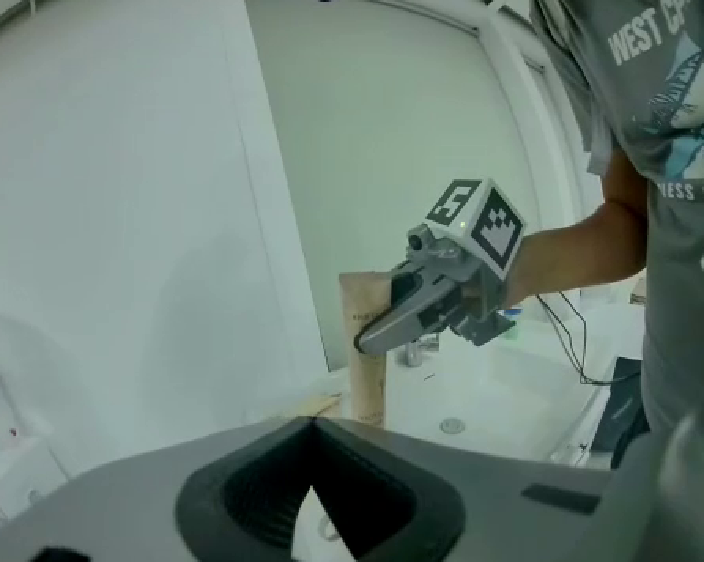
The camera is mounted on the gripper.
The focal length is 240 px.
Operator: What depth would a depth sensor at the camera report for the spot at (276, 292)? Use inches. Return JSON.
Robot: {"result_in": 23.2}
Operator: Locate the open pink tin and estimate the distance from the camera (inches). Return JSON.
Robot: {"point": null, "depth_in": null}
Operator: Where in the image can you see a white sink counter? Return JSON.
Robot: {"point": [525, 381]}
